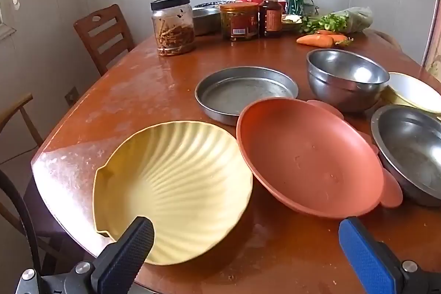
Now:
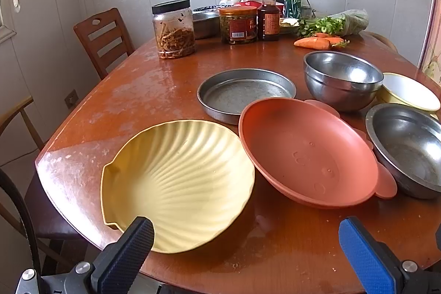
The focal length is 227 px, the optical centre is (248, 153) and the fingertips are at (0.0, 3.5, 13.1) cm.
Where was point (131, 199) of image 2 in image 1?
[125, 204]
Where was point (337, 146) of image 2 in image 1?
[341, 149]
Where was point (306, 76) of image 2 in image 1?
[308, 75]
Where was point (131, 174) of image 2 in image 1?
[125, 178]
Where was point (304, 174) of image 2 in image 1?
[306, 180]
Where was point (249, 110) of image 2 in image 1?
[248, 110]
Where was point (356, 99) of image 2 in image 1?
[361, 99]
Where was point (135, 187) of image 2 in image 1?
[129, 192]
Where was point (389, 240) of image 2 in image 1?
[391, 244]
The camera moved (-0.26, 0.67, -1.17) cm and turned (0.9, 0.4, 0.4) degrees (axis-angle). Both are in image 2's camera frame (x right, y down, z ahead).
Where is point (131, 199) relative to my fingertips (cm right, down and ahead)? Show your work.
Same point in image 1: (125, 204)
Lens distortion: too large to triangulate
Depth ≈ 19.2 cm
Right of the camera ≈ -11.1 cm
Down from the camera ≈ 4.4 cm
Offset = (right, down, depth) - fingertips = (-11.1, 4.4, 19.2) - (0.0, 3.5, 13.1) = (-11.1, 0.9, 6.1) cm
If I closed now, would that point be between the fingertips? no
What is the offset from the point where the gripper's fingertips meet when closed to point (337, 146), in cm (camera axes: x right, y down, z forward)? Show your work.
Same point in image 1: (341, 149)
Lens distortion: small
With the camera's turn undone = (341, 149) rotated by (-0.9, -0.4, -0.4) degrees = (339, 152)
Disparity in y = 152 - 146 = 6 px, too small to triangulate
Depth ≈ 23.4 cm
Right of the camera ≈ 9.8 cm
Down from the camera ≈ -0.8 cm
Offset = (right, down, depth) - fingertips = (9.8, -0.8, 23.4) - (0.0, 3.5, 13.1) = (9.8, -4.3, 10.3) cm
If I closed now, would that point be between the fingertips? no
